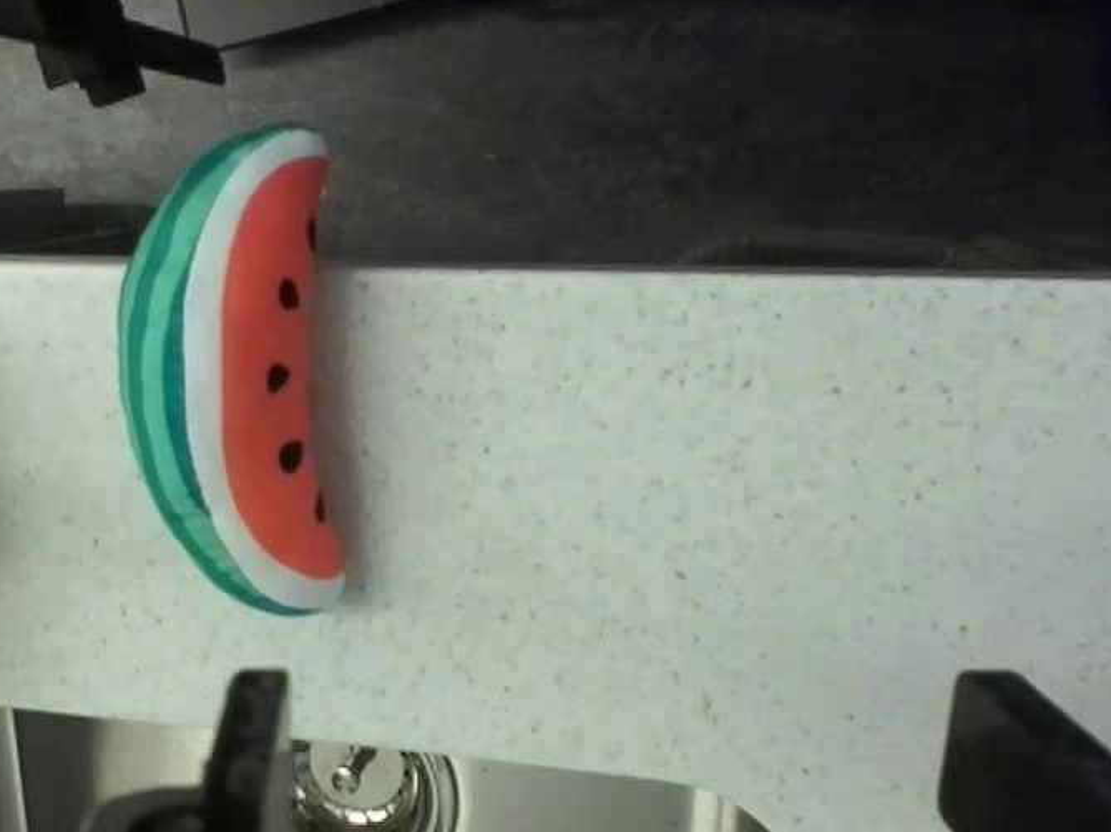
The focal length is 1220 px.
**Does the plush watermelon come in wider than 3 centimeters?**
Yes

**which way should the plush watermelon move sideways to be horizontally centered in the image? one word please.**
Right

